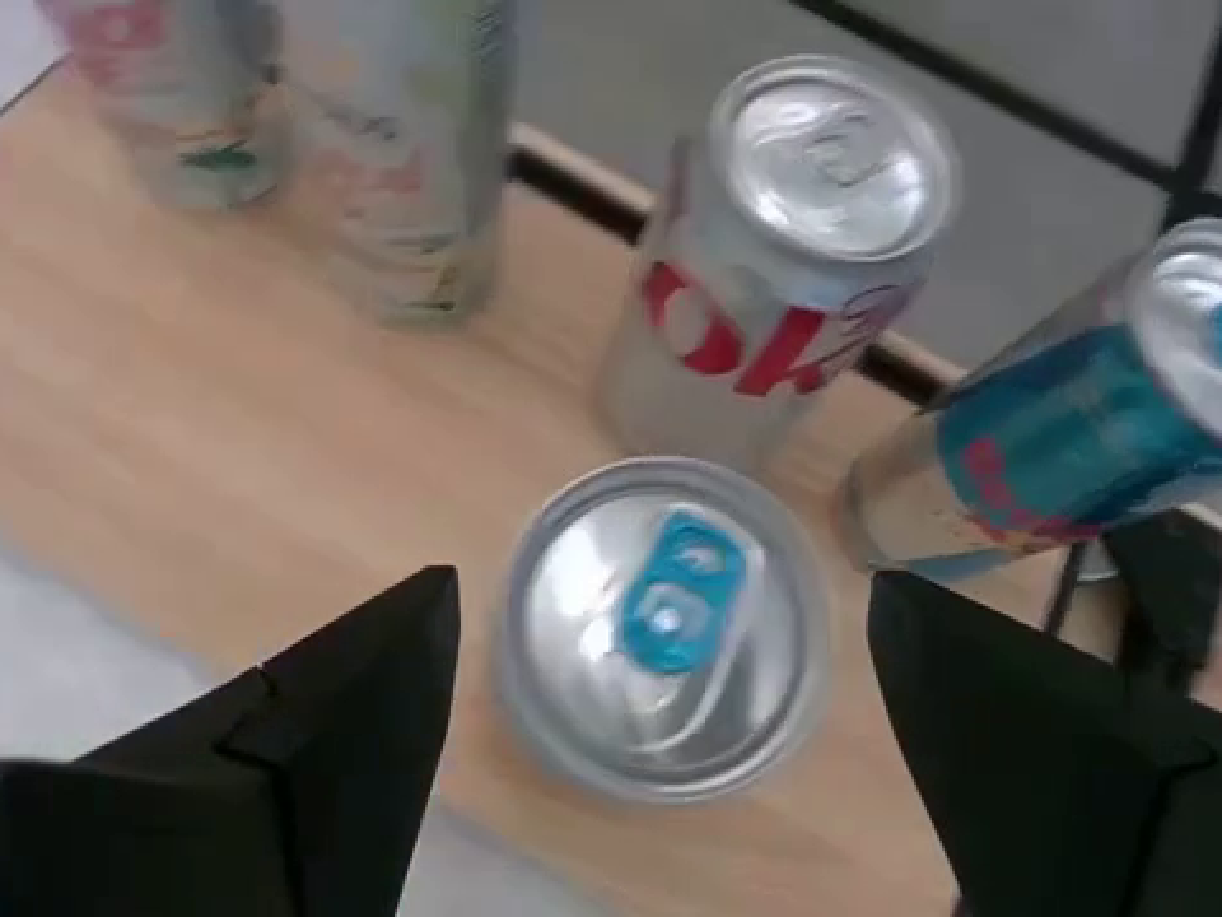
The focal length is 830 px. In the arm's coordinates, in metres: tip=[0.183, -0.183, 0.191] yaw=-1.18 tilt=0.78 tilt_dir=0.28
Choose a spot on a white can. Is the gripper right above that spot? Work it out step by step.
White can: pixel (393, 62)
Going straight down, the gripper lands at: (569, 723)
Offset right in the image ≈ -0.050 m
Offset up in the image ≈ 0.119 m
Image right, in the arm's axes = (cos(yaw), sin(yaw)) = (cos(-1.18), sin(-1.18)) = (0.381, -0.925)
Image up, in the arm's axes = (-sin(yaw), cos(yaw)) = (0.925, 0.381)
Move = offset right × image right + offset up × image up = -0.050 × (0.381, -0.925) + 0.119 × (0.925, 0.381) = (0.091, 0.092) m
New position = tip + move = (0.183, -0.183) + (0.091, 0.092) = (0.274, -0.091) m
Distance to move = √(0.091² + 0.092²) = 0.129 m
Lined up (within 0.02 m)? 0.129 ≥ 0.02, so no
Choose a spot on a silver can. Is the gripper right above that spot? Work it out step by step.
Silver can: pixel (800, 217)
Going straight down, the gripper lands at: (569, 723)
Offset right in the image ≈ 0.036 m
Offset up in the image ≈ 0.090 m
Image right, in the arm's axes = (cos(yaw), sin(yaw)) = (cos(-1.18), sin(-1.18)) = (0.381, -0.925)
Image up, in the arm's axes = (-sin(yaw), cos(yaw)) = (0.925, 0.381)
Move = offset right × image right + offset up × image up = 0.036 × (0.381, -0.925) + 0.090 × (0.925, 0.381) = (0.097, 0.001) m
New position = tip + move = (0.183, -0.183) + (0.097, 0.001) = (0.280, -0.182) m
Distance to move = √(0.097² + 0.001²) = 0.097 m
Lined up (within 0.02 m)? 0.097 ≥ 0.02, so no
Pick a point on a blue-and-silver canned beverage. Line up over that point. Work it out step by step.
Blue-and-silver canned beverage: pixel (1185, 383)
Going straight down, the gripper lands at: (569, 723)
Offset right in the image ≈ 0.108 m
Offset up in the image ≈ 0.052 m
Image right, in the arm's axes = (cos(yaw), sin(yaw)) = (cos(-1.18), sin(-1.18)) = (0.381, -0.925)
Image up, in the arm's axes = (-sin(yaw), cos(yaw)) = (0.925, 0.381)
Move = offset right × image right + offset up × image up = 0.108 × (0.381, -0.925) + 0.052 × (0.925, 0.381) = (0.089, -0.080) m
New position = tip + move = (0.183, -0.183) + (0.089, -0.080) = (0.272, -0.263) m
Distance to move = √(0.089² + (-0.080)²) = 0.120 m
Lined up before moving (within 0.02 m)? 0.120 ≥ 0.02, so no
